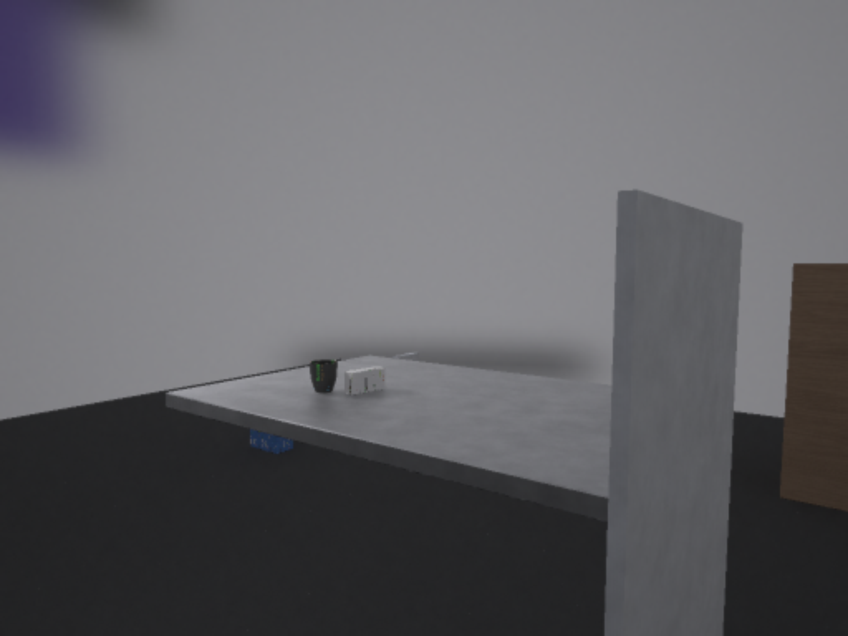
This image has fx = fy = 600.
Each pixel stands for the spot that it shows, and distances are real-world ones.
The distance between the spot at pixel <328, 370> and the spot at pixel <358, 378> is 5.9 cm.
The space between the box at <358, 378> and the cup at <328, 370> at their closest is 2.0 cm.
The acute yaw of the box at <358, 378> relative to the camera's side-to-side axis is 43 deg.
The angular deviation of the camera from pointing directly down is 85 deg.
